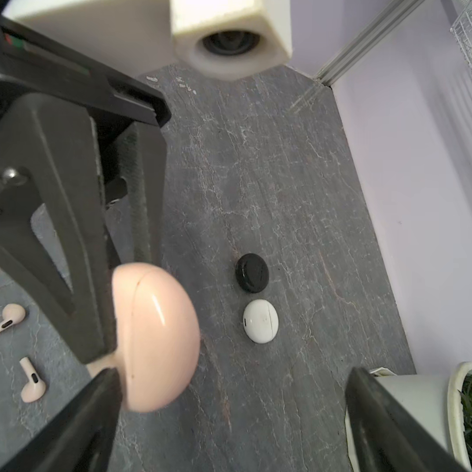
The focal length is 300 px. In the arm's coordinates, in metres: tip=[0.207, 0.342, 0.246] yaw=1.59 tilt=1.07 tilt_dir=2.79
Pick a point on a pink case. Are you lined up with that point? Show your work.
Pink case: pixel (158, 336)
Where the gripper would land if lowered straight down: (90, 387)
Gap right in the picture: about -0.025 m (measured in the arm's xy plane; from this camera angle, the point appears right of the landing spot)
Gap up in the picture: about 0.012 m
Picture right, in the arm's axes = (cos(yaw), sin(yaw)) = (cos(1.59), sin(1.59)) = (-0.019, 1.000)
Picture up, in the arm's axes = (-sin(yaw), cos(yaw)) = (-1.000, -0.019)
Move = gap right * picture right + gap up * picture up = -0.025 * (-0.019, 1.000) + 0.012 * (-1.000, -0.019) = (-0.012, -0.025) m
Goal = tip + move = (0.207, 0.342) + (-0.012, -0.025) = (0.195, 0.317) m
Distance to move = sqrt((-0.012)^2 + (-0.025)^2) = 0.028 m
Lined up (within 0.02 m)? 0.028 >= 0.02, so no
